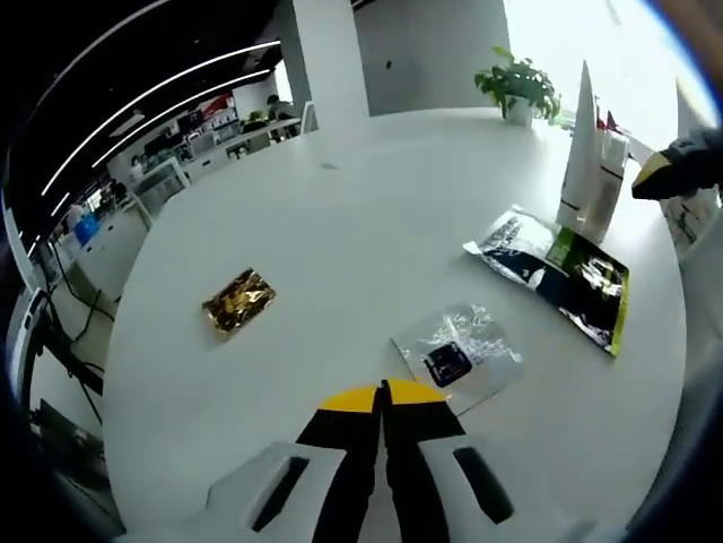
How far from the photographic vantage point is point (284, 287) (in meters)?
0.191

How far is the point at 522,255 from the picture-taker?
0.563 feet

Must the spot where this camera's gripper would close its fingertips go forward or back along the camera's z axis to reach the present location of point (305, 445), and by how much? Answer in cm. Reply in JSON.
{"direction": "back", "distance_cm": 6.8}

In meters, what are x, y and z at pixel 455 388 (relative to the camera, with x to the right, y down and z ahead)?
(0.048, 0.064, 0.113)

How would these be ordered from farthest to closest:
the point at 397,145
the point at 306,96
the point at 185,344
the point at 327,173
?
1. the point at 306,96
2. the point at 397,145
3. the point at 327,173
4. the point at 185,344

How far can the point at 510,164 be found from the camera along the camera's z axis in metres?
0.338

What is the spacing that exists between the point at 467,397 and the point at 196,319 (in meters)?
0.225

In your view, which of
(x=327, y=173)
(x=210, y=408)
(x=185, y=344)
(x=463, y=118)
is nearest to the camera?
(x=210, y=408)

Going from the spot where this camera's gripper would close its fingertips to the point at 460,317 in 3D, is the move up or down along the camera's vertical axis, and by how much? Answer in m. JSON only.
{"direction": "up", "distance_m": 0.020}

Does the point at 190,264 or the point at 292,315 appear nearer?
the point at 292,315

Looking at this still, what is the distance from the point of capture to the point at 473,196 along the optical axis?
260 mm

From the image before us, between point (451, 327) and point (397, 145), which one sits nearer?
point (451, 327)

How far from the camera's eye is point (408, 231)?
0.223 metres

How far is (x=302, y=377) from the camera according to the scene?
13.2cm

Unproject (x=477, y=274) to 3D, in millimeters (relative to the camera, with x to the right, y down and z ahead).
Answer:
(85, 2, 171)

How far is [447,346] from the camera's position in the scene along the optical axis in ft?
0.437

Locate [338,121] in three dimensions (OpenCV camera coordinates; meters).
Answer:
(-0.333, -1.732, 2.381)

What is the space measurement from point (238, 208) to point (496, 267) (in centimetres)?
37.1

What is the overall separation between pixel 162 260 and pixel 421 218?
0.389 metres

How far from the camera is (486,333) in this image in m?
0.134

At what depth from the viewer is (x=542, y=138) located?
0.526 meters

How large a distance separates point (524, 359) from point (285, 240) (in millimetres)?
240

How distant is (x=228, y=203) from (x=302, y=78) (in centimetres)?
258.3

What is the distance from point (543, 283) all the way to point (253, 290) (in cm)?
24.0

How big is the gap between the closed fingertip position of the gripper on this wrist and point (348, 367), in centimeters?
1.4

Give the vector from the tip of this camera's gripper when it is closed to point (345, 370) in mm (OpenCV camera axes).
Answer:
(-10, 8, 8)

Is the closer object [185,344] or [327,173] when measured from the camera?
[185,344]
